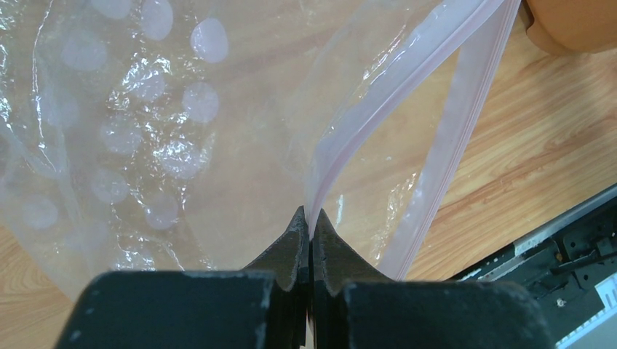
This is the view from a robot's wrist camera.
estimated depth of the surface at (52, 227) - 24.9 centimetres
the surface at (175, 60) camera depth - 26.9 centimetres
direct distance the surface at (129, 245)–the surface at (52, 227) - 5.9 centimetres
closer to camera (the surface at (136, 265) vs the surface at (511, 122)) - the surface at (136, 265)
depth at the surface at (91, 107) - 25.6 centimetres
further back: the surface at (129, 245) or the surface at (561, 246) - the surface at (561, 246)
